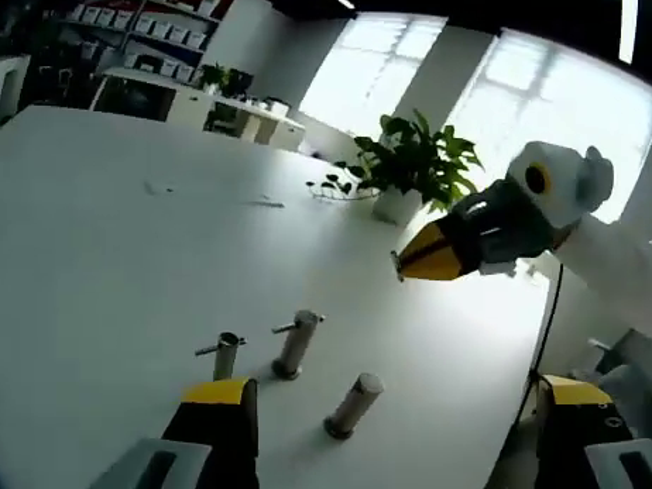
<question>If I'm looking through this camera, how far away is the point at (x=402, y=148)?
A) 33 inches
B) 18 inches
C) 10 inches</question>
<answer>A</answer>
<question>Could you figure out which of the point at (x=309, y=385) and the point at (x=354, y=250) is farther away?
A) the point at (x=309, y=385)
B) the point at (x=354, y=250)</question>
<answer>B</answer>
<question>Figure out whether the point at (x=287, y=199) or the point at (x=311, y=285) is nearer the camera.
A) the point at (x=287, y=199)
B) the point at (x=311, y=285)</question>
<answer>B</answer>
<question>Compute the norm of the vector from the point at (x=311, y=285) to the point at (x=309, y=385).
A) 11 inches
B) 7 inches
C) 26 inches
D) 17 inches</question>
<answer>B</answer>
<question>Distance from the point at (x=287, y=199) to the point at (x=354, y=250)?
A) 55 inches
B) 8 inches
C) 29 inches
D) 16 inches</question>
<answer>B</answer>
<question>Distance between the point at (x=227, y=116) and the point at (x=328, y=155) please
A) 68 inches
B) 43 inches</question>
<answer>A</answer>
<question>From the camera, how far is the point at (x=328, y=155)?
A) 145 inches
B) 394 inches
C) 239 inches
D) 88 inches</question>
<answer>A</answer>
